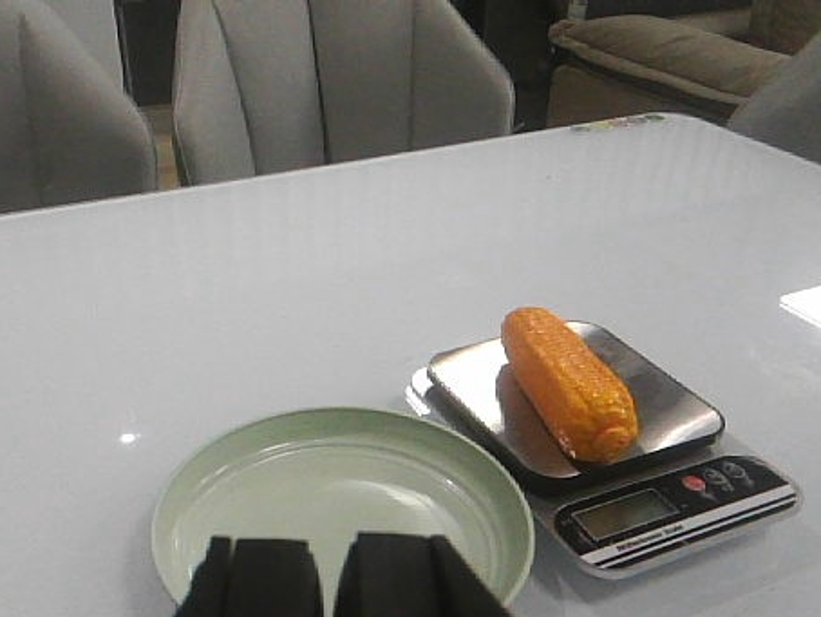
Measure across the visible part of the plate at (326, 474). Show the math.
Actual span ≈ 19.8 cm
Edge pixels: (156, 510), (528, 510)
Apparent span = 528 - 156 = 372 px
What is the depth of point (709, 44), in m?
1.669
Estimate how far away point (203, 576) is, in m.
0.104
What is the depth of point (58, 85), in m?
1.068
